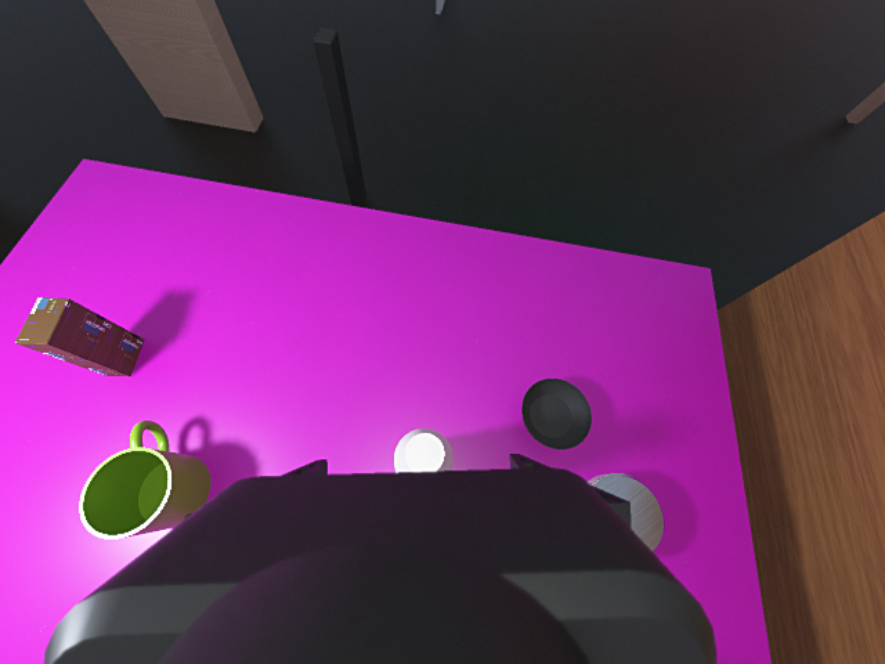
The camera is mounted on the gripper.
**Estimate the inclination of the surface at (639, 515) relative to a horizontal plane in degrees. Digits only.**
0

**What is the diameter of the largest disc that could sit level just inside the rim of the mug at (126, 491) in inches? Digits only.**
2.8

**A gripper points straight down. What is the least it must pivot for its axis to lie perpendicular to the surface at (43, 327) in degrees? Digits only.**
0

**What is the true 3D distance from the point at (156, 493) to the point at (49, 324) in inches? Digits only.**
8.0

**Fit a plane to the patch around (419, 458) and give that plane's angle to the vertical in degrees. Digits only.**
90

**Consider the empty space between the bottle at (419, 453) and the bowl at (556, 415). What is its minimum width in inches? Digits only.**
4.0

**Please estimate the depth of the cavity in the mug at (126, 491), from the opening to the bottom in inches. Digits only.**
2.7

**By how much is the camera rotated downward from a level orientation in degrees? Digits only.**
67

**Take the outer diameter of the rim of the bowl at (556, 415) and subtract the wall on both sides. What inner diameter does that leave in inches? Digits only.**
3.3

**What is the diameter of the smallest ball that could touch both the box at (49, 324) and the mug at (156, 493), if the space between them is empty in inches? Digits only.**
3.5

